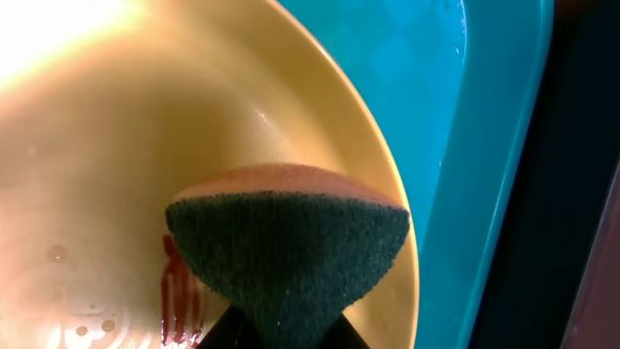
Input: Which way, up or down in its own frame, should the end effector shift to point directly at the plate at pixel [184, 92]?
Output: up
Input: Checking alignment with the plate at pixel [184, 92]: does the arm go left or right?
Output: left
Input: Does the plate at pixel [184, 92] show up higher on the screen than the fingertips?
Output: yes
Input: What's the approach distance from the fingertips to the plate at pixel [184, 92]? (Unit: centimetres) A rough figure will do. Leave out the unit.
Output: 2
